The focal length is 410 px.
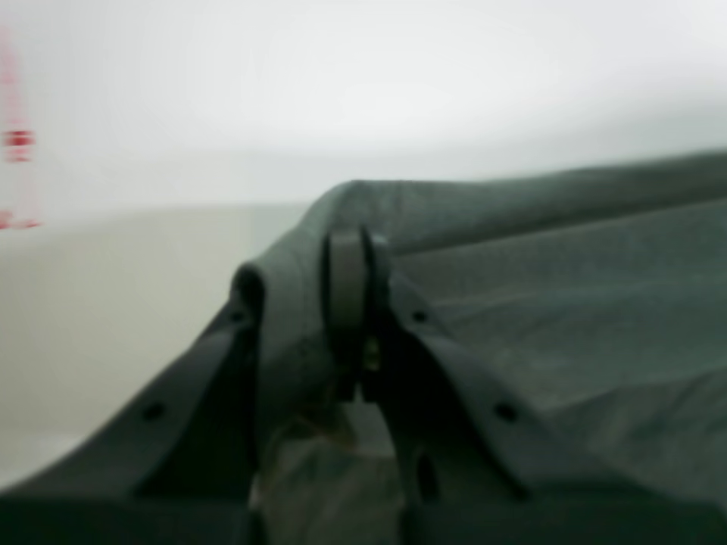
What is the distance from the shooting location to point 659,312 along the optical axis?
173 millimetres

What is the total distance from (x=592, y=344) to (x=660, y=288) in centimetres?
3.7

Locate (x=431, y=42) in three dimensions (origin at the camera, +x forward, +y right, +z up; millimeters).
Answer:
(195, 31, 108)

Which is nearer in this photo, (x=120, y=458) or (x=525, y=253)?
(x=120, y=458)

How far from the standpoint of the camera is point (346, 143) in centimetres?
18.9

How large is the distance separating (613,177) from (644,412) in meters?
0.098

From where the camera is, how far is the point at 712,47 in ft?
0.658

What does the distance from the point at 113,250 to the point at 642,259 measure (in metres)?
0.229

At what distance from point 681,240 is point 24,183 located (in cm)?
29.0

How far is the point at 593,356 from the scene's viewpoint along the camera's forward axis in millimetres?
170

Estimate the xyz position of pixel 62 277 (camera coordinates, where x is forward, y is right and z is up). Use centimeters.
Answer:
(17.9, -13.9, -0.2)

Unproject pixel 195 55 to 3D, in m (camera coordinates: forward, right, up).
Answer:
(0.189, -0.080, 0.102)

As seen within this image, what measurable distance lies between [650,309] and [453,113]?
117 mm

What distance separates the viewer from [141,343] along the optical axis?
0.179 meters

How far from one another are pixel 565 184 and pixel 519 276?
0.045m

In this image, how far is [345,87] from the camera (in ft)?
0.629

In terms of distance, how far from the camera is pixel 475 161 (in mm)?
192

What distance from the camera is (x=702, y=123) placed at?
0.649 ft

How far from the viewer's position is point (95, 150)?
18.4 centimetres

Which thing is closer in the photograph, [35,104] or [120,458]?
[120,458]
